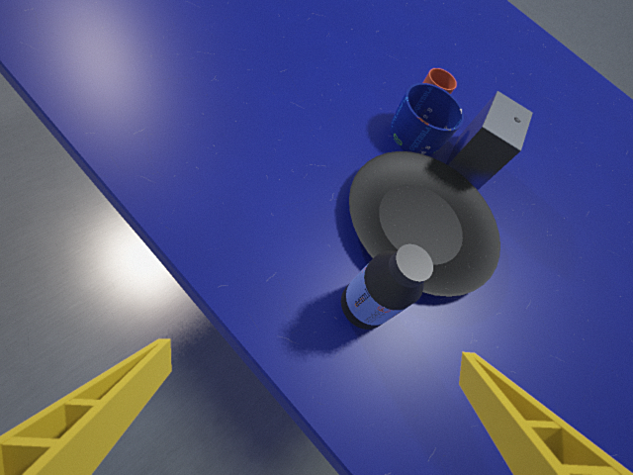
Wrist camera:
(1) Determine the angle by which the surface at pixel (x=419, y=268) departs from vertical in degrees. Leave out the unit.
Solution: 90
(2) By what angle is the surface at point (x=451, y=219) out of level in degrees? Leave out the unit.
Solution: 0
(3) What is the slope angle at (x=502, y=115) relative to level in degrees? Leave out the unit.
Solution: 0
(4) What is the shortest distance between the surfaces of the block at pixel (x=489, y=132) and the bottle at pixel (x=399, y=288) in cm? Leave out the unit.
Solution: 19.6
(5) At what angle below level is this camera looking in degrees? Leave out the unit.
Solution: 57
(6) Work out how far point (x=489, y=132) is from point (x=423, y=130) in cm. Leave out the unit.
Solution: 6.9
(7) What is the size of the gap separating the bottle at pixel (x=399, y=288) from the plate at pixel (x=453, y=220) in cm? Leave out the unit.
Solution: 1.0
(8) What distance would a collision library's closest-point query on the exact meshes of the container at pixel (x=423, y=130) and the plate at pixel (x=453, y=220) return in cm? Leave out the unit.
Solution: 1.1
